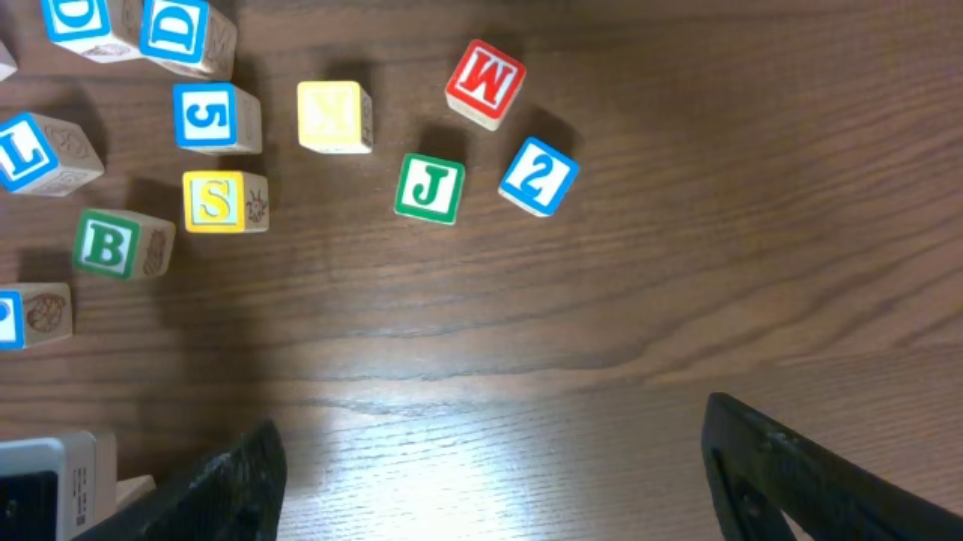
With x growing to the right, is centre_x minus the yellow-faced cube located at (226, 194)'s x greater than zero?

yes

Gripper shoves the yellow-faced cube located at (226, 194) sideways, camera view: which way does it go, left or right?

left

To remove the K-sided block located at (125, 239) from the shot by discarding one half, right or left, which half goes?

left

